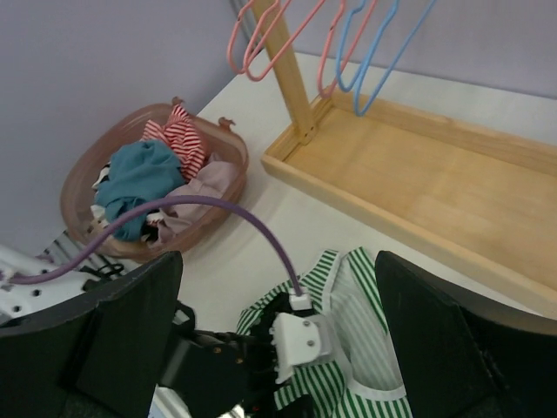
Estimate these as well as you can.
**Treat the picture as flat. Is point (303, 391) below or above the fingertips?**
In the picture, point (303, 391) is below the fingertips.

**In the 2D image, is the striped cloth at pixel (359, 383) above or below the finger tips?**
In the 2D image, the striped cloth at pixel (359, 383) is below the finger tips.

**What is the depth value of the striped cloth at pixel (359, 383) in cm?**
Around 39.1 cm.

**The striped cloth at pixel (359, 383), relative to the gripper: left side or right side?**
That's right.

